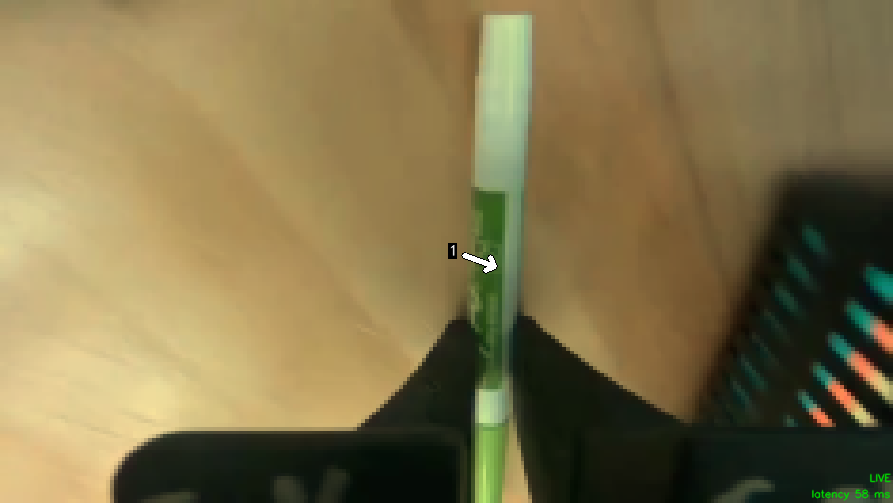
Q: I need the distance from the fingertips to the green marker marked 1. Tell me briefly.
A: My estimate: 2.3 centimeters.
